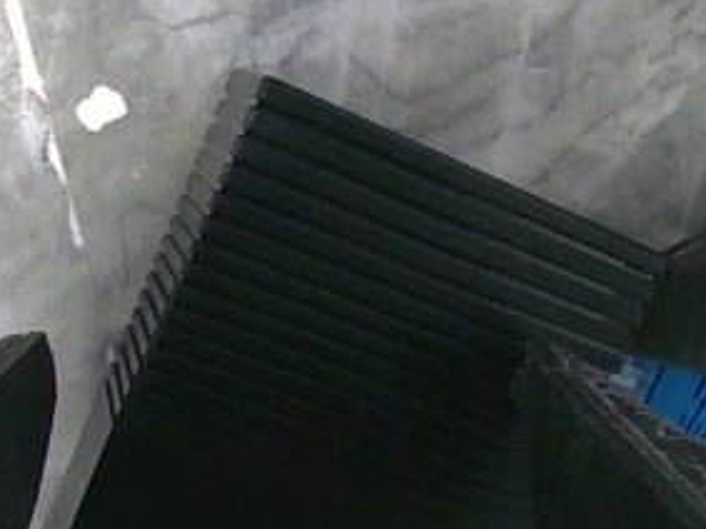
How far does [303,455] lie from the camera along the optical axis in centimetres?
14.7

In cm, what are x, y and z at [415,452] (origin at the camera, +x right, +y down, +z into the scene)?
(0.9, 2.6, 15.1)

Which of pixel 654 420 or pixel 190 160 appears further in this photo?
pixel 190 160

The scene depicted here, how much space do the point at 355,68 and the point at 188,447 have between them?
0.211 ft

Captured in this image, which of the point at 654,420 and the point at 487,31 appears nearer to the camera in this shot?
the point at 654,420

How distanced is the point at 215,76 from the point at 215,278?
3.9 centimetres

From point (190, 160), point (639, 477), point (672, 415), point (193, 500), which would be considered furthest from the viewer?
point (672, 415)

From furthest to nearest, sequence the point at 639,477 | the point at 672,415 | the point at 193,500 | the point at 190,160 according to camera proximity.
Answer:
the point at 672,415 > the point at 190,160 > the point at 193,500 > the point at 639,477

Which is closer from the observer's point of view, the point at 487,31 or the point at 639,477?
the point at 639,477

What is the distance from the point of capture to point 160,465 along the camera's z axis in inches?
5.65

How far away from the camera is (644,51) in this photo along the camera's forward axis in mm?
178

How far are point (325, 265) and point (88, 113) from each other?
4.6 cm

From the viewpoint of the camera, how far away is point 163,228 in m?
0.17

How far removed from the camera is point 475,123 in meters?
0.17

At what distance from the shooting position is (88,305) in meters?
0.17

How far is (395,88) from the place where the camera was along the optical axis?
0.17 metres

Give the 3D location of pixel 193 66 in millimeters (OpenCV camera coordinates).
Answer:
(-24, -30, 163)

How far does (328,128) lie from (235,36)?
32mm

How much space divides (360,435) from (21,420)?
45mm

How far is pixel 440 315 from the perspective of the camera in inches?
5.85

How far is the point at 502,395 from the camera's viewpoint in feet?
0.50

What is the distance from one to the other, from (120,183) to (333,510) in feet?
0.19

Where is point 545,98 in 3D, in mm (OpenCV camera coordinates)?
(31, -27, 176)
